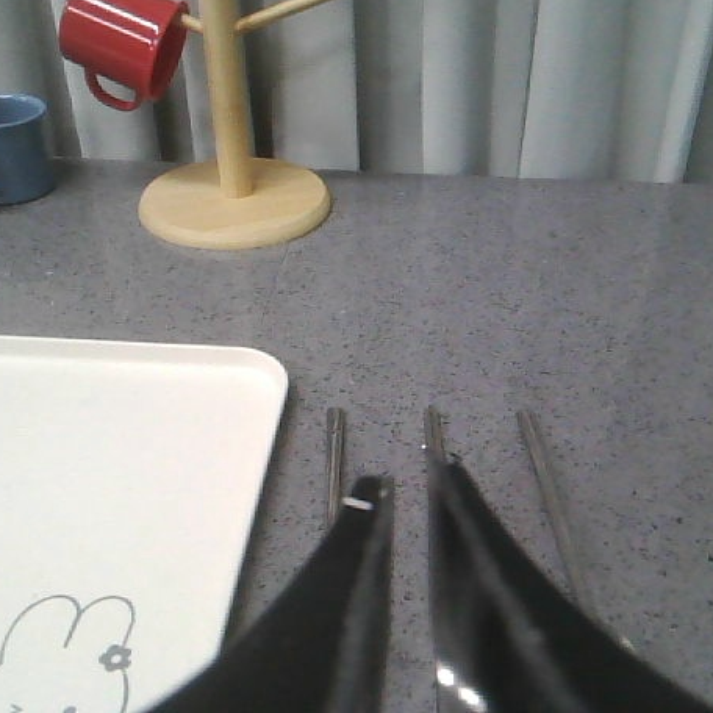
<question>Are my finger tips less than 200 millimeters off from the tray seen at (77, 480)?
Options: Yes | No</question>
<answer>No</answer>
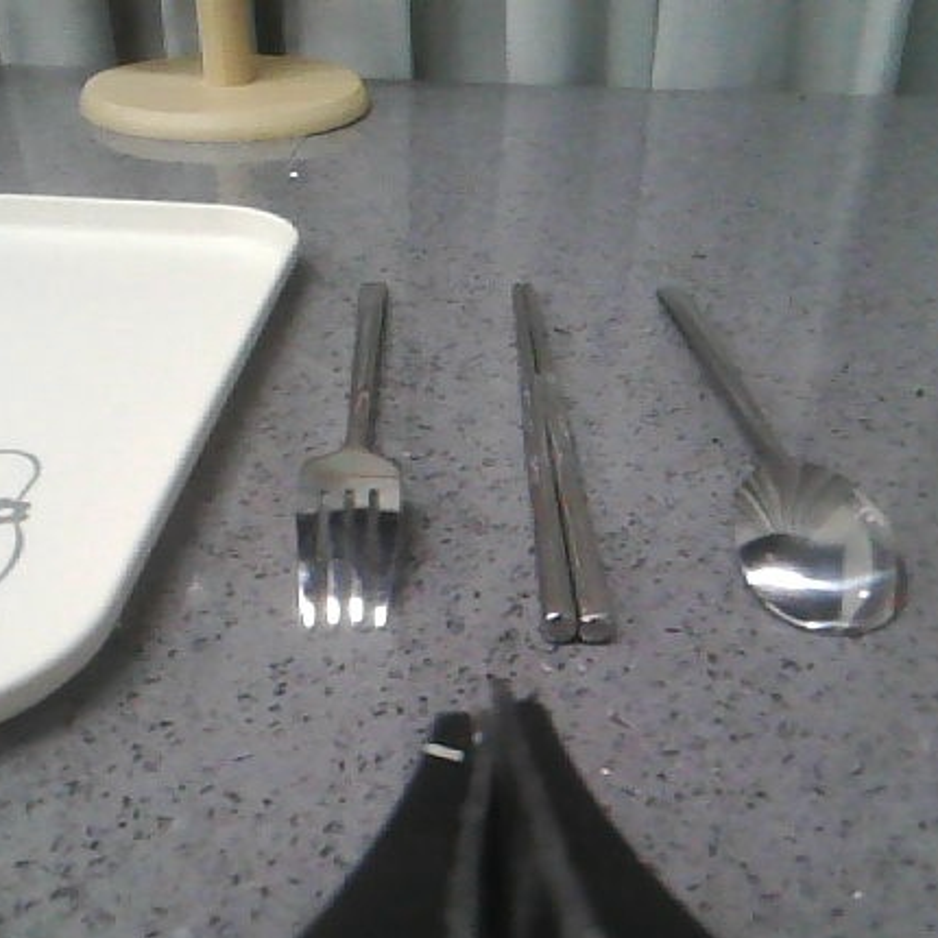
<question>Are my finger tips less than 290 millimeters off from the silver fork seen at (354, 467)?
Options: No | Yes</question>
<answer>Yes</answer>
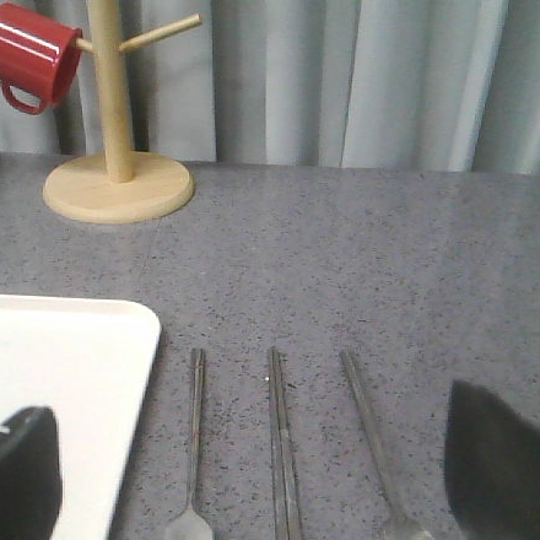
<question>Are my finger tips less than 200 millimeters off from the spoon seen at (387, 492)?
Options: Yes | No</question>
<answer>No</answer>
